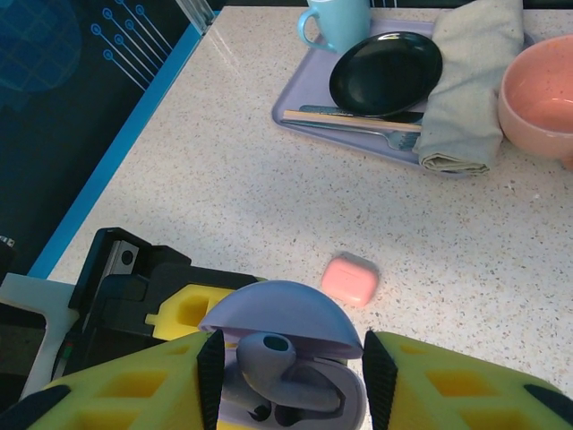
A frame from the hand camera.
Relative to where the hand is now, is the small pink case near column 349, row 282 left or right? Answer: right
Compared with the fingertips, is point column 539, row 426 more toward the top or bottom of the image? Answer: bottom
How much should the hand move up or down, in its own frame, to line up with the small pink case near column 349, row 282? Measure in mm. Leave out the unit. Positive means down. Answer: 159
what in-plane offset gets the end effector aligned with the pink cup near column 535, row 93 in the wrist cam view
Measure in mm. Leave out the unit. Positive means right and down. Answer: (268, -27)
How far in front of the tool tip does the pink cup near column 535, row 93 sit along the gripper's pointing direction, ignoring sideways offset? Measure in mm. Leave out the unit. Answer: 333
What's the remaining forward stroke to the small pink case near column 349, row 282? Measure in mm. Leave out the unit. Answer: 244
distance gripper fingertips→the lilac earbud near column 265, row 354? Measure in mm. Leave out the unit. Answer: 8
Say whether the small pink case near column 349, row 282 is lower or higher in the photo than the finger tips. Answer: higher
